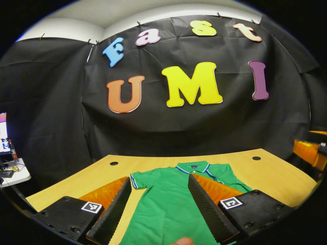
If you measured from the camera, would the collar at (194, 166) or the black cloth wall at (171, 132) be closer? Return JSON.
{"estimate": "collar"}

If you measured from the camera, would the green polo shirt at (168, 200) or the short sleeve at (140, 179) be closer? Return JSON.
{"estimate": "green polo shirt"}

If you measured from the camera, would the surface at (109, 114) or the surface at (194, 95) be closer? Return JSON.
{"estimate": "surface at (194, 95)"}

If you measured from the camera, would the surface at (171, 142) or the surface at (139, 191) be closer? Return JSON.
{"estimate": "surface at (139, 191)"}

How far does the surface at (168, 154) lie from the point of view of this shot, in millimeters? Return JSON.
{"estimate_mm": 690}

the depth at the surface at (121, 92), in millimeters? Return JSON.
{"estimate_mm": 706}

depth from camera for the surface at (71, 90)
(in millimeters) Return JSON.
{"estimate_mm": 617}

